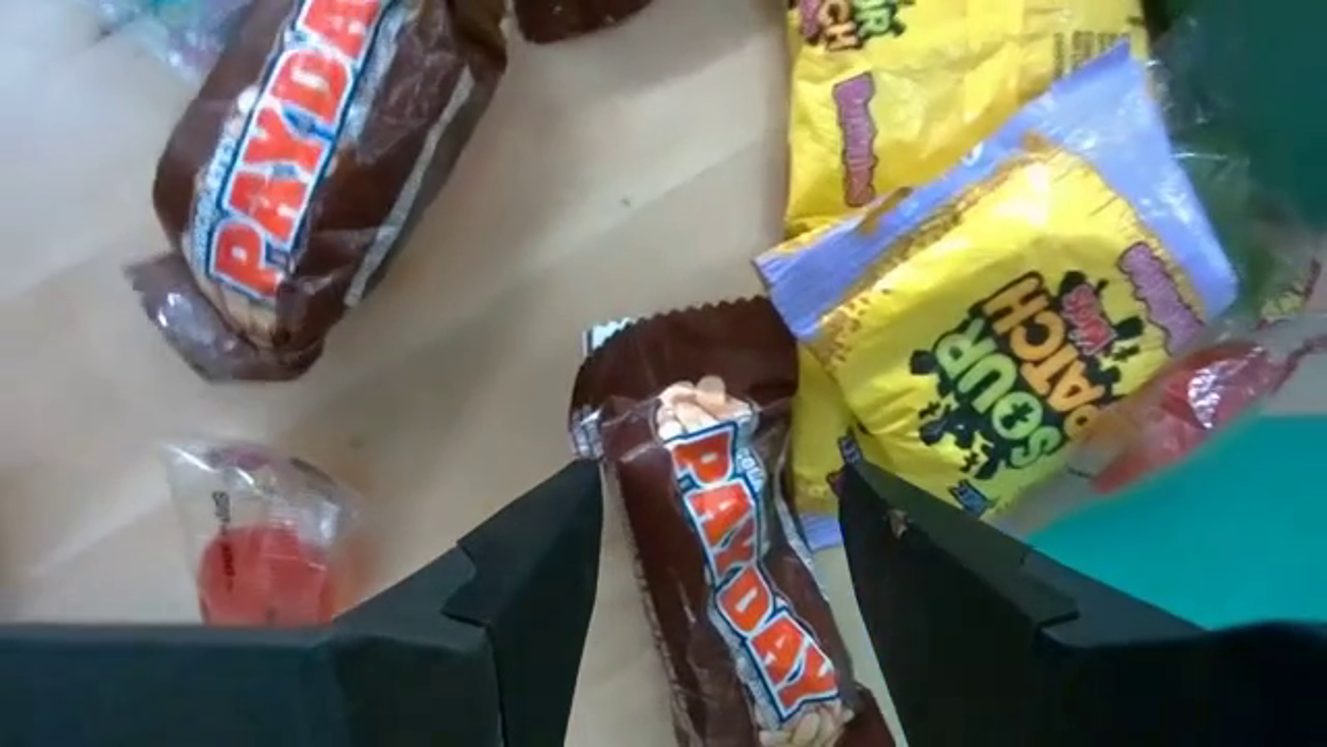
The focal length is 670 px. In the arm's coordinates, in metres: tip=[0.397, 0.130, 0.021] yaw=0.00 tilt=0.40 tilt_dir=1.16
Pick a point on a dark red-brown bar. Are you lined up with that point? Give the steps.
Dark red-brown bar: at (730, 544)
Going straight down, the gripper lands at: (729, 495)
Error right in the picture ≈ 0.000 m
Error up in the picture ≈ -0.008 m
Picture right, in the arm's axes = (cos(yaw), sin(yaw)) = (cos(0.00), sin(0.00)) = (1.000, 0.000)
Picture up, in the arm's axes = (-sin(yaw), cos(yaw)) = (0.000, 1.000)
Move = error right × picture right + error up × picture up = 0.000 × (1.000, 0.000) + (-0.008) × (0.000, 1.000) = (0.000, -0.008) m
Target = tip + move = (0.397, 0.130) + (0.000, -0.008) = (0.397, 0.122) m
Length of the move = √(0.000² + (-0.008)²) = 0.008 m
Lined up (within 0.02 m)? 0.008 < 0.02, so yes
